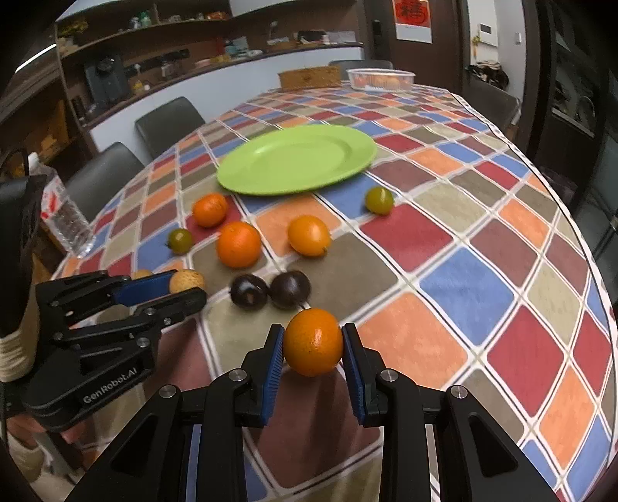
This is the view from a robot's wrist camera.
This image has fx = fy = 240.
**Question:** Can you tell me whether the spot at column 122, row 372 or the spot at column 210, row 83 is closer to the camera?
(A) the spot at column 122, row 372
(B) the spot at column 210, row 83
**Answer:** A

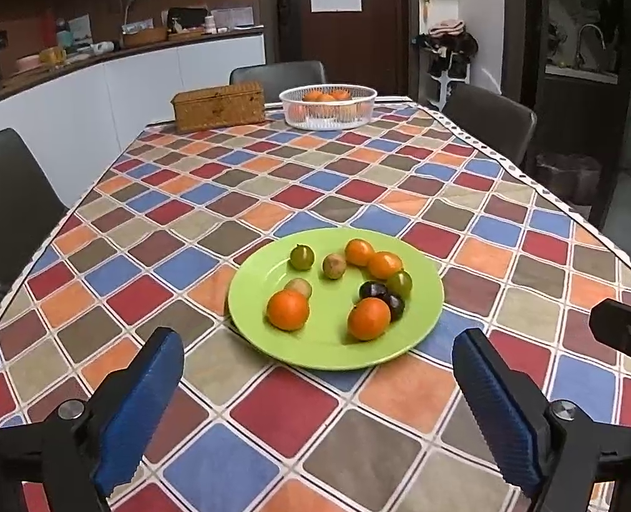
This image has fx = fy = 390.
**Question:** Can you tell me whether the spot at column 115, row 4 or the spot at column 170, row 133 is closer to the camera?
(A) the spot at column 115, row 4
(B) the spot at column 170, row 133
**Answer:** B

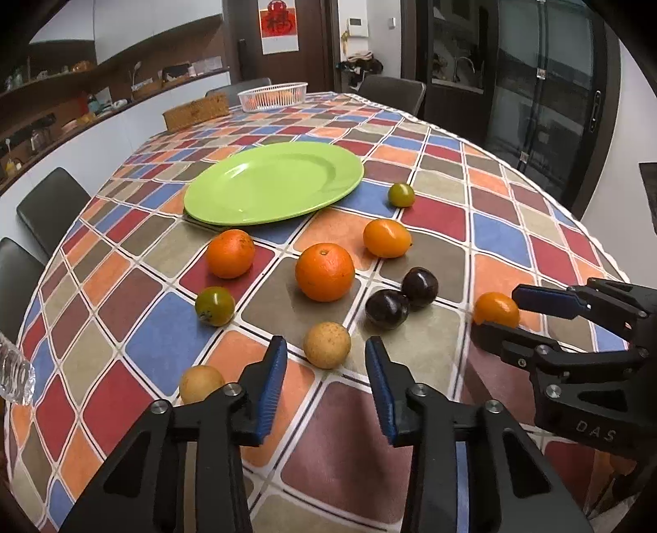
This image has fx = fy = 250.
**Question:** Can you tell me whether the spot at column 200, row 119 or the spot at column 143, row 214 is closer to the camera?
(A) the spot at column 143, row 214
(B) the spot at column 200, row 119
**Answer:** A

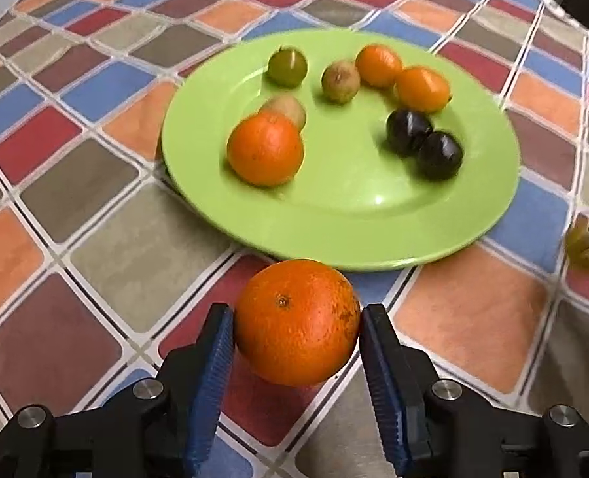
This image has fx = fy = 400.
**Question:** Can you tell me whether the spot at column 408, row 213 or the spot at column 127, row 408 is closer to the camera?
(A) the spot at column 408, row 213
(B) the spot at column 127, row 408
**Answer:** B

